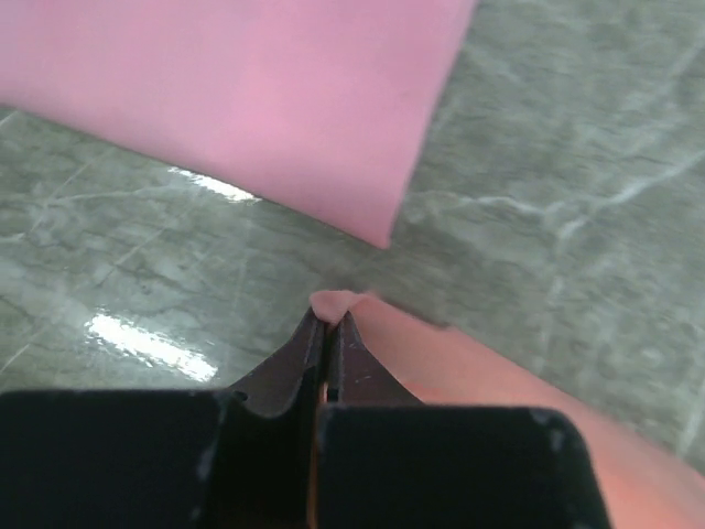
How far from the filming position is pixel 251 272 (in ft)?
0.692

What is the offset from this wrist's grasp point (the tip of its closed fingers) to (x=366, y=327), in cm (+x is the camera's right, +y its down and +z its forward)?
(1.4, 1.3, 7.3)

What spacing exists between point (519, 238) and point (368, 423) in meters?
0.223

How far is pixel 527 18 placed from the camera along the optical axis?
0.221m

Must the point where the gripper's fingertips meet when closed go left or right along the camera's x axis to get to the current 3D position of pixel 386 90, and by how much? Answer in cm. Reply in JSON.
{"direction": "right", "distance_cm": 2.1}

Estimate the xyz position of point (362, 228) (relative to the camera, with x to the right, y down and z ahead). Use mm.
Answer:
(5, -17, 193)

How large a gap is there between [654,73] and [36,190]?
32.1 cm

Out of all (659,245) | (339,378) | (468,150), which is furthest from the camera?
(659,245)

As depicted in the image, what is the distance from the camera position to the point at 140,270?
201 mm

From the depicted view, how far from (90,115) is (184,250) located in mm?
67

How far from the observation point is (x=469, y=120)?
22.2cm

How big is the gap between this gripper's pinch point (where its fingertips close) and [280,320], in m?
0.074

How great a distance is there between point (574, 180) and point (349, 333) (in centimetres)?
18.4

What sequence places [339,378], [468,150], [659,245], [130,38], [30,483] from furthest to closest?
[659,245], [468,150], [130,38], [339,378], [30,483]

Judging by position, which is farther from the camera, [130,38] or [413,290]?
[413,290]

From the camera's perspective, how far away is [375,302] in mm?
223

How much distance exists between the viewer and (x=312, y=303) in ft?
0.678

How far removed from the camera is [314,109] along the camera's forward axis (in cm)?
17.9

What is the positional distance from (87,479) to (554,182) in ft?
0.821

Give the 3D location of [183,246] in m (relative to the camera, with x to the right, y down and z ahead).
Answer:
(-0.079, -0.010, 0.204)

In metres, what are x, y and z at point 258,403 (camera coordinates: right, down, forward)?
(-0.015, 0.023, 0.071)

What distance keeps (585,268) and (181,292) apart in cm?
21.9

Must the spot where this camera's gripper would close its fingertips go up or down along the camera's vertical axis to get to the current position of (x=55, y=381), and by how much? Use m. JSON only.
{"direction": "down", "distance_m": 0.036}

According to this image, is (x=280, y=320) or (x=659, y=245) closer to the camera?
(x=280, y=320)

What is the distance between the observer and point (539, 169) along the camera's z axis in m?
0.232

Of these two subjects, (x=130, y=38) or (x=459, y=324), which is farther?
(x=459, y=324)

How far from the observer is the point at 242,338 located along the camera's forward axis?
0.214 meters
